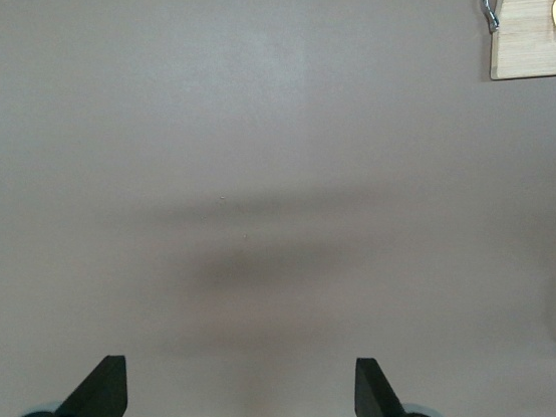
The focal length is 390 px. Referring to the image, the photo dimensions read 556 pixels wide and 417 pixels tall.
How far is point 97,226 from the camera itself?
1.828 ft

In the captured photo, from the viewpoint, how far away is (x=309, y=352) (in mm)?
622

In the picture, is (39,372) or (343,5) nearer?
(343,5)

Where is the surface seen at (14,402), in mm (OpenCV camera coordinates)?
(-438, 322, 620)

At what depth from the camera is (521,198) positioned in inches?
22.76

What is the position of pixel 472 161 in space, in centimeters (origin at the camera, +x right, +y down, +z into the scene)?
(27.7, -6.7, 56.2)

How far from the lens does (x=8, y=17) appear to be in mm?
487

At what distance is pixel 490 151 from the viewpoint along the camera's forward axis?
560 mm

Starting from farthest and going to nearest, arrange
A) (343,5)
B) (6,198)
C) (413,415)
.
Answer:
(6,198) → (343,5) → (413,415)

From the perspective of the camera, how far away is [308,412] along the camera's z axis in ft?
2.136

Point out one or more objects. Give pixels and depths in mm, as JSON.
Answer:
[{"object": "board", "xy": [540, 44], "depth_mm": 524}]

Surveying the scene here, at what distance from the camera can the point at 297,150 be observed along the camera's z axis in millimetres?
546

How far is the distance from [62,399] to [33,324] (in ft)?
0.469

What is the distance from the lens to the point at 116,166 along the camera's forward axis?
53.8 centimetres

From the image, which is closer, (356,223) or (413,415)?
(413,415)

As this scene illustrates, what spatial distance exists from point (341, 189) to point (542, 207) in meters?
0.302

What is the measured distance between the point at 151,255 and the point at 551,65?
0.614 metres

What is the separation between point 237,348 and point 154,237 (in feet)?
0.725
